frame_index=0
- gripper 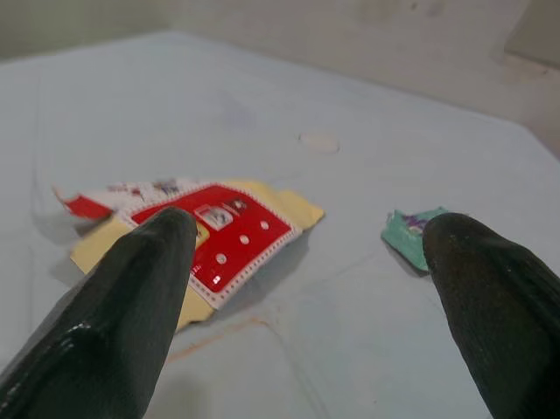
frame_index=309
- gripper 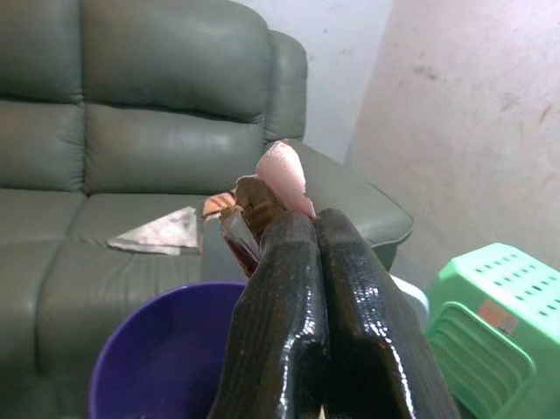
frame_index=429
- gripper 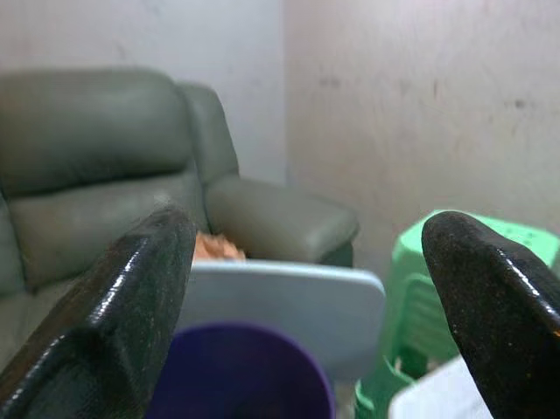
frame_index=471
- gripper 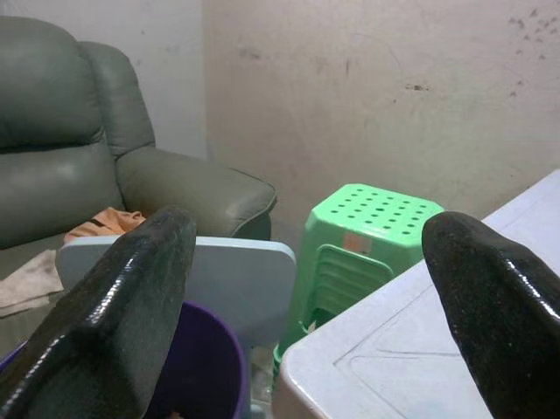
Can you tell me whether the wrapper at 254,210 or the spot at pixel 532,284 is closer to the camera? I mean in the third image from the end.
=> The wrapper at 254,210.
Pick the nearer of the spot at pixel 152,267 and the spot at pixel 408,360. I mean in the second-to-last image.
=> The spot at pixel 152,267.
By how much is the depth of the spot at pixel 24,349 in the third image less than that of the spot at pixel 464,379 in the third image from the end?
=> 0.599 m.
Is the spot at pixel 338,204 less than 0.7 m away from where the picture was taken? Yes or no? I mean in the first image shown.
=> Yes.
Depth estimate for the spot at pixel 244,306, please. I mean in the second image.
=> 0.061 m.
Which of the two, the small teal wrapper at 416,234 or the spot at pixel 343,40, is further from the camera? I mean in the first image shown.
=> The spot at pixel 343,40.
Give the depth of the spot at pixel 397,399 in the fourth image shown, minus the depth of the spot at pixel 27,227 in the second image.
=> -0.578 m.
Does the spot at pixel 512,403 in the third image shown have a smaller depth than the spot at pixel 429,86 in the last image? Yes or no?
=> Yes.
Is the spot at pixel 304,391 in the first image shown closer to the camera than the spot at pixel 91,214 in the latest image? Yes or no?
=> Yes.
